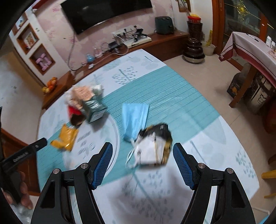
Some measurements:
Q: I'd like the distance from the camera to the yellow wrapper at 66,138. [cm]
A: It's roughly 25.9 centimeters from the lens.
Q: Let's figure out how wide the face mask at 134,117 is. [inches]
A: Roughly 2.0 inches.
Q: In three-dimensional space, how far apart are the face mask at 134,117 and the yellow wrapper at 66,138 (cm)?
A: Just about 22.4 centimeters.
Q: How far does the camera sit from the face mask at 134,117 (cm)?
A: 23.9 centimeters from the camera.
